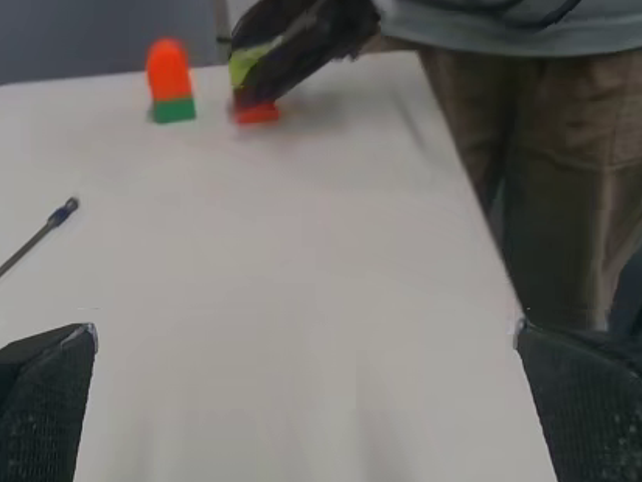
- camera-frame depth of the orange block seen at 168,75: 0.452 m
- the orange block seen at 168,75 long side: 0.044 m
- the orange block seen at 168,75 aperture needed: 0.030 m
